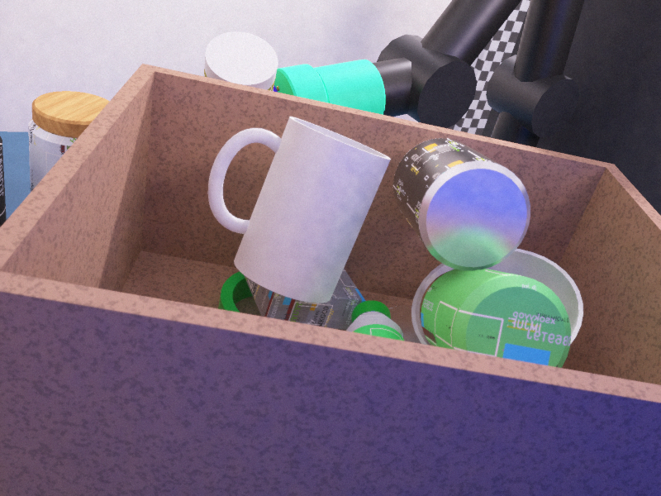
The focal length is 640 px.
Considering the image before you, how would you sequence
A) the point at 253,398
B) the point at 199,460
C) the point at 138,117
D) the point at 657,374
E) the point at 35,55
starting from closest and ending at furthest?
the point at 253,398 < the point at 199,460 < the point at 657,374 < the point at 138,117 < the point at 35,55

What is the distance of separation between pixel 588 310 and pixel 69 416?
0.405 metres

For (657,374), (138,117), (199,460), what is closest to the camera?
(199,460)

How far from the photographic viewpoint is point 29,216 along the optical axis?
29.8cm

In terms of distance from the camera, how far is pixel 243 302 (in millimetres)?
550

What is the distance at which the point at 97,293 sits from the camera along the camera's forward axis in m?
0.263

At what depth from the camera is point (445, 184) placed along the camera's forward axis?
1.333 feet

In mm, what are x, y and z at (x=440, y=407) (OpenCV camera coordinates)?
(49, 71, 286)

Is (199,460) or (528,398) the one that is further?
(199,460)

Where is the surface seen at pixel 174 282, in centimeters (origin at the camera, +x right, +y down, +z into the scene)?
(-13.4, 3.0, 55.3)

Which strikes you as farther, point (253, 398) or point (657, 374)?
point (657, 374)

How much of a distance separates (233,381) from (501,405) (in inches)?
4.66

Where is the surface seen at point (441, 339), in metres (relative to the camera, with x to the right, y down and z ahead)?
(0.070, 0.058, 0.405)

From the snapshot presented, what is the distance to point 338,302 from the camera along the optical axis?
0.485 metres

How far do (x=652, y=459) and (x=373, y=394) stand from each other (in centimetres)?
14.0

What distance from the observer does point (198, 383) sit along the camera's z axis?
278mm

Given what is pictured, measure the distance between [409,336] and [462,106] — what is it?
1.064ft

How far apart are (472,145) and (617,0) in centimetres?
44.5

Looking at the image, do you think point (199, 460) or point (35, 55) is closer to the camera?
point (199, 460)

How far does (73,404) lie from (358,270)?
0.343 metres

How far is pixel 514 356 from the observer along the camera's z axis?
1.221 feet

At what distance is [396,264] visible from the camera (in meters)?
0.590

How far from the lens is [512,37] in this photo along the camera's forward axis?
1.712 metres
